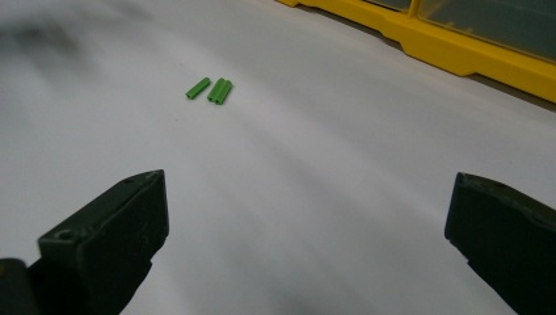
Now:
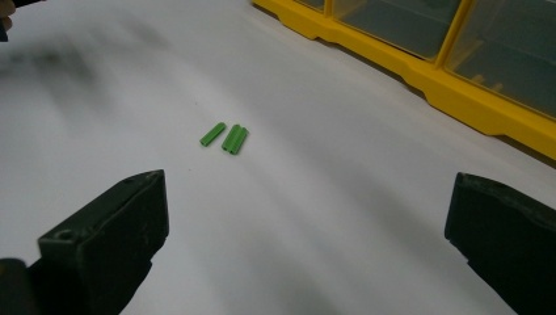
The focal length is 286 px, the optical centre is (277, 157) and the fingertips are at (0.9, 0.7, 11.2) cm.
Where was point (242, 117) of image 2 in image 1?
[226, 72]
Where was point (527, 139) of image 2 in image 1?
[501, 75]
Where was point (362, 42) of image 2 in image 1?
[340, 1]
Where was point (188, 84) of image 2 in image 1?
[171, 49]
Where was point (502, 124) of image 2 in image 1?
[477, 63]
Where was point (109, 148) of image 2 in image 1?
[94, 107]
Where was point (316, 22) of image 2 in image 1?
out of view
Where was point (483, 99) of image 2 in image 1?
[458, 40]
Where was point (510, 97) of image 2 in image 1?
[484, 37]
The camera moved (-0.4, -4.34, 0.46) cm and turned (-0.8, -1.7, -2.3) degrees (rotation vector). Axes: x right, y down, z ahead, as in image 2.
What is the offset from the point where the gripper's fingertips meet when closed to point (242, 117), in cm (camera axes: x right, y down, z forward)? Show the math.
Same point in image 1: (226, 72)
Lens distortion: small
Corrected for the turn = (226, 72) rotated by (0.8, 1.7, 2.3) degrees = (238, 66)
Shift in y = 66 - 117 = -51 px
Pixels from centre = 66 - 157 = -91 px
Depth = (focal length * move down - pixels from centre * move ahead) / shift = (286 * (-4.34) - (-91) * 0.46) / (-51) = (-1241.24 - (-41.86)) / (-51) = -1199.38 / (-51) = 23.5 cm
Right of the camera = (x - centre x) * depth / focal length = (242 - 277) * 23.5 / 286 = -2.9 cm
Down from the camera = (y - centre y) * depth / focal length = (117 - 157) * 23.5 / 286 = -3.3 cm
From the fingertips = (right, down, depth) - fingertips = (-2.9, -3.3, 23.5) - (0.9, 0.7, 11.2) = (-3.8, -4.0, 12.3) cm
Between the fingers? no
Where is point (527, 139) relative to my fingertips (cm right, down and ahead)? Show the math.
Same point in image 1: (501, 75)
Lens distortion: small
Corrected for the turn = (501, 75) rotated by (0.8, 1.7, 2.3) degrees = (519, 78)
Shift in y = 78 - 139 = -61 px
Pixels from centre = 78 - 157 = -79 px
Depth = (focal length * move down - pixels from centre * move ahead) / shift = (286 * (-4.34) - (-79) * 0.46) / (-61) = (-1241.24 - (-36.34)) / (-61) = -1204.9 / (-61) = 19.8 cm
Right of the camera ≈ 17.5 cm
Down from the camera ≈ -1.2 cm
From the fingertips = (right, down, depth) - fingertips = (17.5, -1.2, 19.8) - (0.9, 0.7, 11.2) = (16.6, -1.9, 8.6) cm
Between the fingers? no
